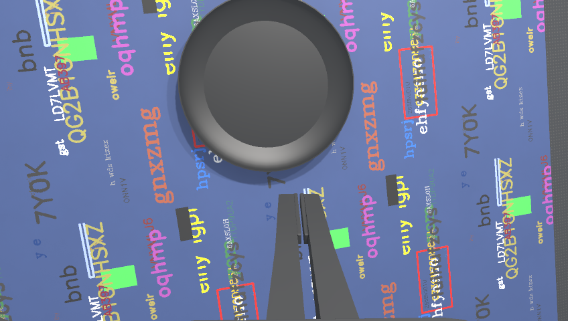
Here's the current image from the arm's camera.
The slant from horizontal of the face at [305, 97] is 0°.
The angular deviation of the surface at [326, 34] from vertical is 60°.
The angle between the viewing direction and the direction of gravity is 11°.
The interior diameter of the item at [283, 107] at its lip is 16.5 centimeters.
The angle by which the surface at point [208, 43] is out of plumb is 68°.
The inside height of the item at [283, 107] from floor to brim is 1.3 centimeters.
